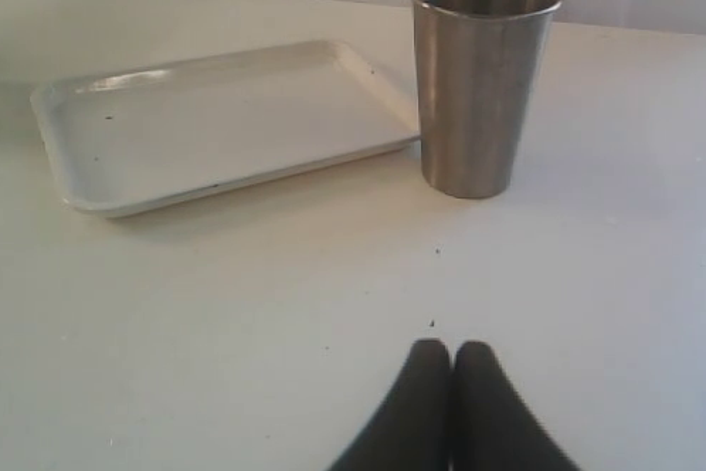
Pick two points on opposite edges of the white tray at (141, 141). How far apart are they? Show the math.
Physical span ~ 24.9 cm
Opposite edges: (48, 154), (408, 98)
Span in the image = sqrt((408 - 48)**2 + (154 - 98)**2) = 364 px
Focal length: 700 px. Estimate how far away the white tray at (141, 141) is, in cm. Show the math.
Depth = focal length * physical span / span in the image = 700 * 24.9 / 364 = 47.9 cm
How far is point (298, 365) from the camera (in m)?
0.335
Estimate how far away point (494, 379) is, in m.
0.099
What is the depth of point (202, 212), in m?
0.431
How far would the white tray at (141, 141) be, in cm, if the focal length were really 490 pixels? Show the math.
Depth = focal length * physical span / span in the image = 490 * 24.9 / 364 = 33.5 cm
